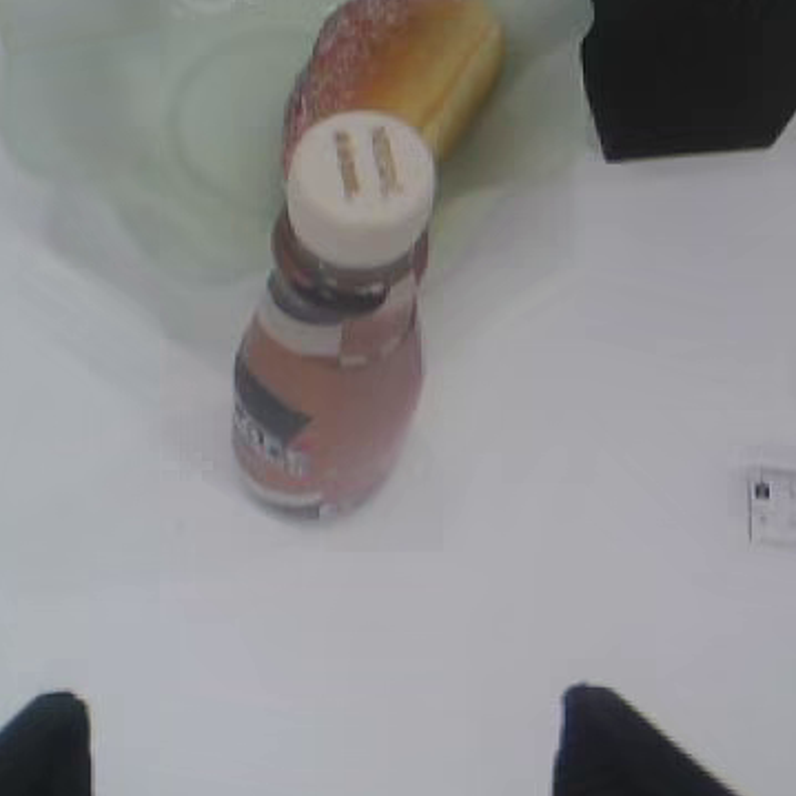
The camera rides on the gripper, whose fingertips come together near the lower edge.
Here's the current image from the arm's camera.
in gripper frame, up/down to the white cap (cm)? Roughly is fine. Up: 5 cm.
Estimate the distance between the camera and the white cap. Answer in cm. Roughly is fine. About 23 cm.
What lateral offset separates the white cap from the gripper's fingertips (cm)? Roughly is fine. Right: 1 cm.
